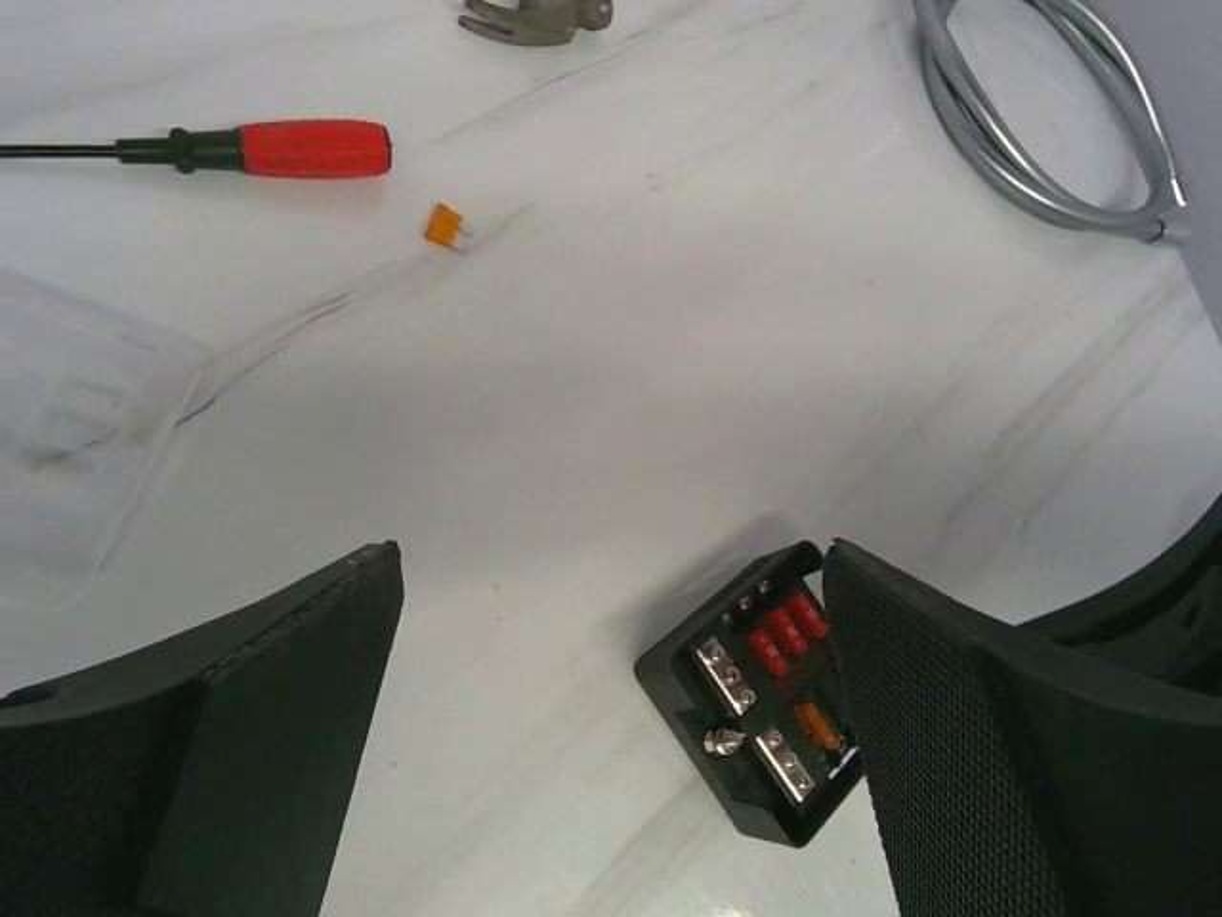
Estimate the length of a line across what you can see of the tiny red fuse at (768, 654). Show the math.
True size: about 2.0 cm
Opposite edges: (752, 630), (782, 675)
Apparent size = sqrt((782 - 752)^2 + (675 - 630)^2) = 54 px
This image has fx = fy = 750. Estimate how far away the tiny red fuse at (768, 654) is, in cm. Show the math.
Depth = focal length * true size / apparent size = 750 * 2.0 / 54 = 27.8 cm
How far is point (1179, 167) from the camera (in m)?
0.632
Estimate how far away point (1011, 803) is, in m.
0.079
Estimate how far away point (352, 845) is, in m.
0.240
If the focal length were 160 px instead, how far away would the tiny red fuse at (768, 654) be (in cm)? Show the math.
Depth = focal length * true size / apparent size = 160 * 2.0 / 54 = 5.9 cm
